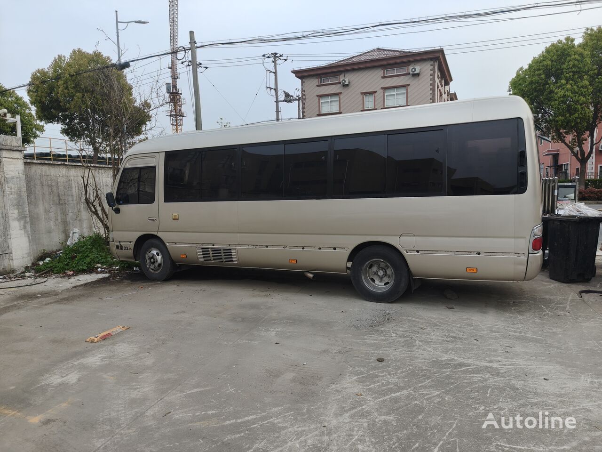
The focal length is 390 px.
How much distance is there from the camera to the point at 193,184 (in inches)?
302

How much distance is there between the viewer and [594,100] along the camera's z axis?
27906mm

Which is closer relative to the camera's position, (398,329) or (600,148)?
(398,329)

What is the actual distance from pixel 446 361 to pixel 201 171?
17.9 ft

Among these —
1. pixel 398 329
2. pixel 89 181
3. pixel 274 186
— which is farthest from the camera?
pixel 89 181

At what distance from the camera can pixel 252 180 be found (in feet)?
23.4

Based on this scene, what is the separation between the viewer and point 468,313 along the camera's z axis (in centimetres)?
570

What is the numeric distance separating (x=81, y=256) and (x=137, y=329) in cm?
578

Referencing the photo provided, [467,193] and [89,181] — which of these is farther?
[89,181]

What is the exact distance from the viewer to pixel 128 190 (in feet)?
27.7

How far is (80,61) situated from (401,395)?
30.2 meters

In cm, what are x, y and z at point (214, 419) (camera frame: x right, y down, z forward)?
(-70, 156, 318)

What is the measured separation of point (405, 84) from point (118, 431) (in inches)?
1224

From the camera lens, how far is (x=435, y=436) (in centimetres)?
288

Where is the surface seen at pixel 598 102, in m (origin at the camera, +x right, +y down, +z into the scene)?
(21.12, -8.75, 27.86)

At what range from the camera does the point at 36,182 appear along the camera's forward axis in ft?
34.6

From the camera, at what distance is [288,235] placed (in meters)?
6.85

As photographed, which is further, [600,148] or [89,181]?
[600,148]

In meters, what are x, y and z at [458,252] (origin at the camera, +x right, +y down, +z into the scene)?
(2.27, 0.38, 5.65)

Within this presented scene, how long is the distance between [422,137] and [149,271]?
614 centimetres

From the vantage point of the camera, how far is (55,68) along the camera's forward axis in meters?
26.8

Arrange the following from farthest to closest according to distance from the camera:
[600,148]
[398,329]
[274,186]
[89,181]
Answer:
[600,148] > [89,181] > [274,186] > [398,329]

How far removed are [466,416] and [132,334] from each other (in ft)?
13.5
